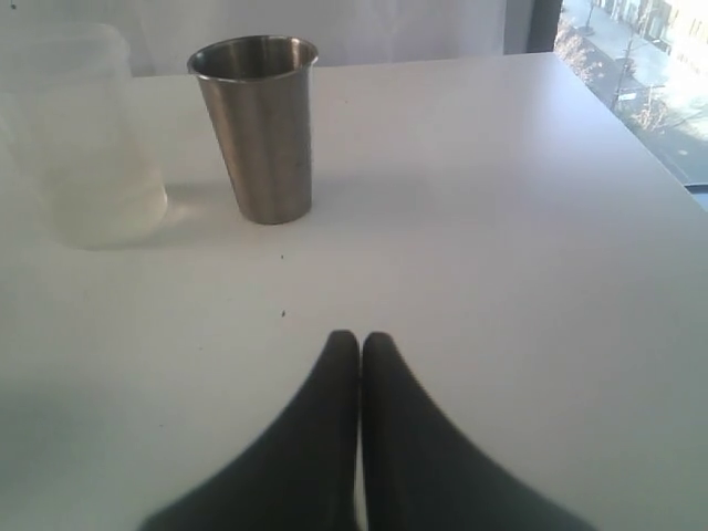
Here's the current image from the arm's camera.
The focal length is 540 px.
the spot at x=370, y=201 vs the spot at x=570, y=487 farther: the spot at x=370, y=201
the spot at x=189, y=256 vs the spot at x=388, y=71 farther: the spot at x=388, y=71
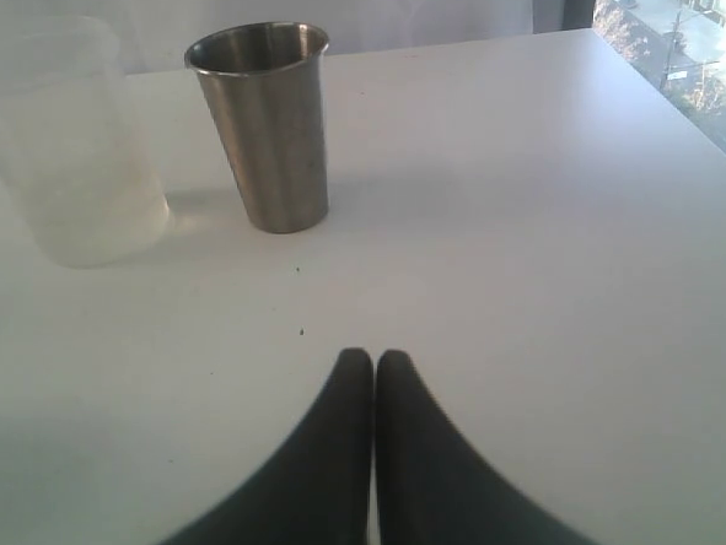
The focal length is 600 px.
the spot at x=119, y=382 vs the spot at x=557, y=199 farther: the spot at x=557, y=199
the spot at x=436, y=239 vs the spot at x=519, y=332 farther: the spot at x=436, y=239
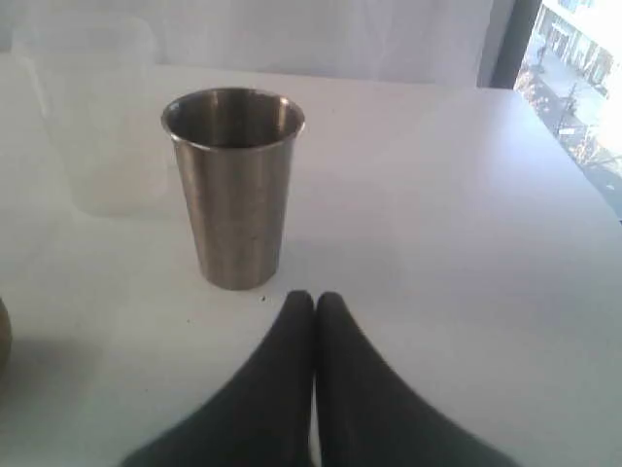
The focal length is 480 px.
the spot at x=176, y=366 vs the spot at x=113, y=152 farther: the spot at x=113, y=152
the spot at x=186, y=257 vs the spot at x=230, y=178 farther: the spot at x=186, y=257
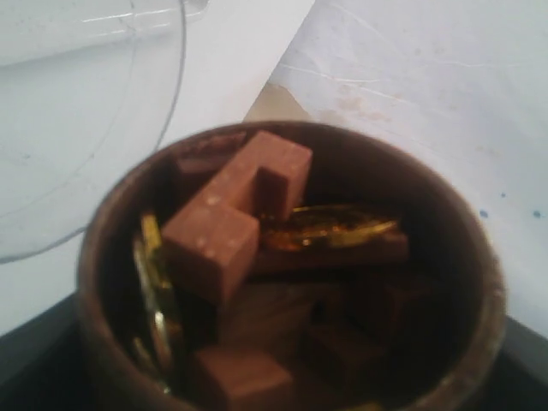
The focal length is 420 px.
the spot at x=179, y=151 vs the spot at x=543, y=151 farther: the spot at x=543, y=151
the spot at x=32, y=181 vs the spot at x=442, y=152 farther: the spot at x=442, y=152
